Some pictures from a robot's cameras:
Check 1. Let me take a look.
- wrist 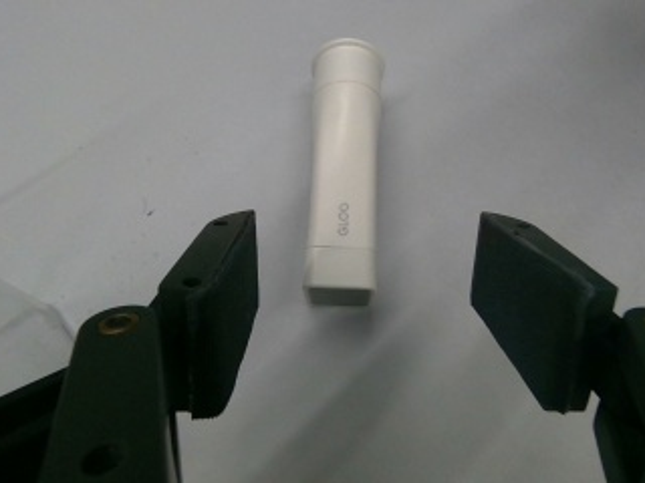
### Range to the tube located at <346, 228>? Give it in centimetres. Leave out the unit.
12.3

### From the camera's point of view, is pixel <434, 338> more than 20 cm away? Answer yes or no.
no

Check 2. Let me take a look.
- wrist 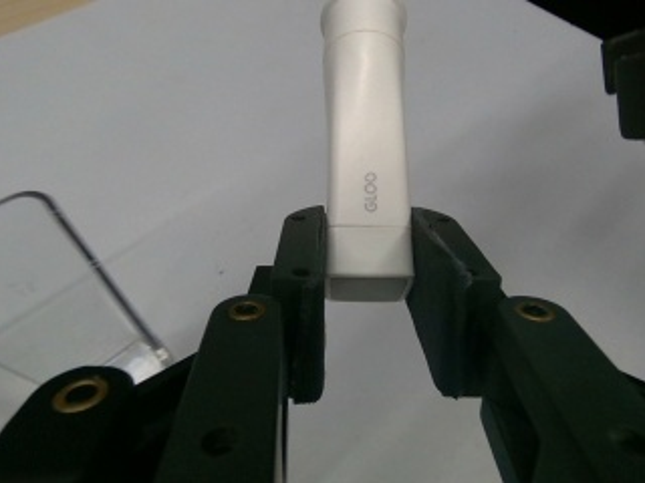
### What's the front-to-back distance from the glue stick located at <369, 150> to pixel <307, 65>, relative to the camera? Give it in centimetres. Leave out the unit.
20.2

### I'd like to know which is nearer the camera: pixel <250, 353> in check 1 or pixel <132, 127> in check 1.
pixel <250, 353> in check 1

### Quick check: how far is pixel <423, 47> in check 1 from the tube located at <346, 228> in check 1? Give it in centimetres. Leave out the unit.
10.4

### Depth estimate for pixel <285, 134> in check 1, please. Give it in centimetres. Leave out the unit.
16.3

